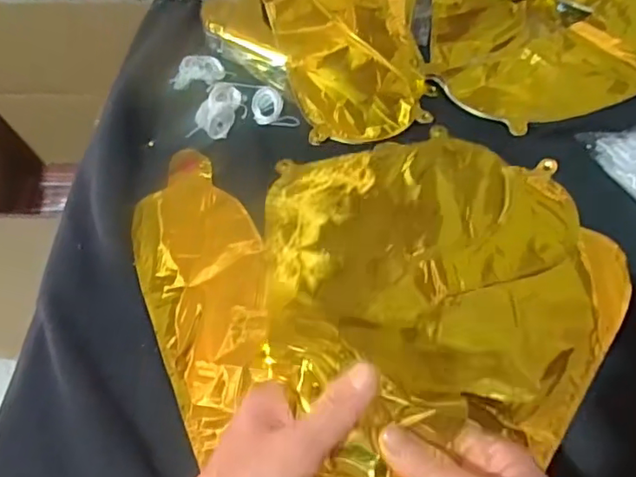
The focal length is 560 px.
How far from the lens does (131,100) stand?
535mm

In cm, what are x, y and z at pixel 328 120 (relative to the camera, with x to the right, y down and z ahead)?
(0.9, -11.5, 54.7)

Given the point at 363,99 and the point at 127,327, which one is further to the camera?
the point at 363,99

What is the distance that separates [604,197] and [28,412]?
0.496m

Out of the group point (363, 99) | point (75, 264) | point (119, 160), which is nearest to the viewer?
point (75, 264)

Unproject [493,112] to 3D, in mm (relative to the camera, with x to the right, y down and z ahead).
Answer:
(168, -123, 558)

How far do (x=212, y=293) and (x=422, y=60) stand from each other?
32.9 cm

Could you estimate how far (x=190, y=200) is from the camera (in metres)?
0.491

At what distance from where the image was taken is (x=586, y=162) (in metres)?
0.523

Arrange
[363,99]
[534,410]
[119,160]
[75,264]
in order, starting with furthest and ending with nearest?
[363,99]
[119,160]
[75,264]
[534,410]

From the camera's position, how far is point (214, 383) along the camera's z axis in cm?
40.8

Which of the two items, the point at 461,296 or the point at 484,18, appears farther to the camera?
the point at 484,18

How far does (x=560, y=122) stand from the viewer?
0.555 m

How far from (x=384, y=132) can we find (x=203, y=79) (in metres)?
0.193

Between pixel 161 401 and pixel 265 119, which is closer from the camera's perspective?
pixel 161 401

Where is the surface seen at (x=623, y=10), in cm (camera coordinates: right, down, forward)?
(31.7, -23.8, 61.2)

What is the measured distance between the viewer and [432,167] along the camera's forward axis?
1.698ft

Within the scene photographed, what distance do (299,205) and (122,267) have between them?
0.524 feet

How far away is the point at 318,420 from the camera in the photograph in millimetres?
291

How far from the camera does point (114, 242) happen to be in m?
0.461

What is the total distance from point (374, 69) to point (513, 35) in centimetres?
15.2

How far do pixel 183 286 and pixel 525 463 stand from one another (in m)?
0.270

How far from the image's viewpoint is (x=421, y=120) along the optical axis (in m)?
0.557
